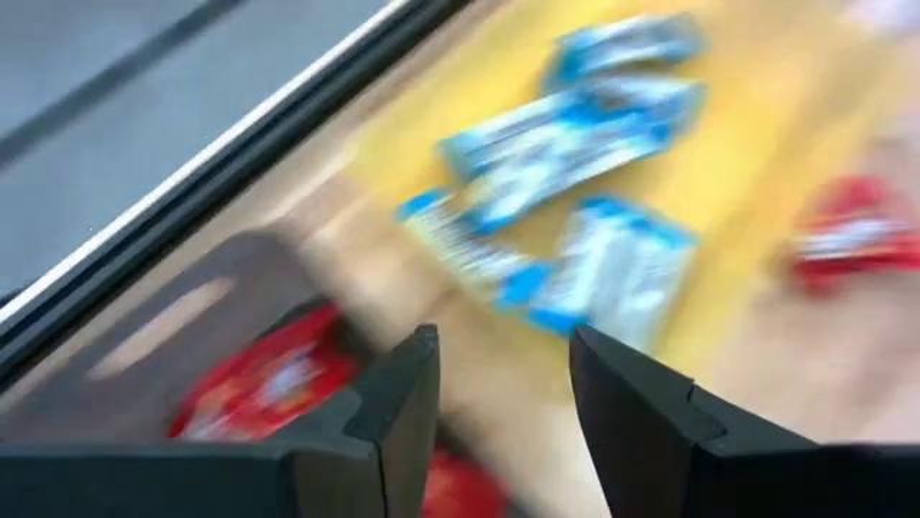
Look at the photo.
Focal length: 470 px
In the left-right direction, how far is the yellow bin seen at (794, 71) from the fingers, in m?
right by 0.216

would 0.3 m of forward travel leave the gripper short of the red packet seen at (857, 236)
no

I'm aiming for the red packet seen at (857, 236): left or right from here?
right

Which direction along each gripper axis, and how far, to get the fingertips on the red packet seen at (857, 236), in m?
right by 0.214, down by 0.020, forward by 0.157

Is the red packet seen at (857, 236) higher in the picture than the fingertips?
yes

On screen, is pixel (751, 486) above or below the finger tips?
below

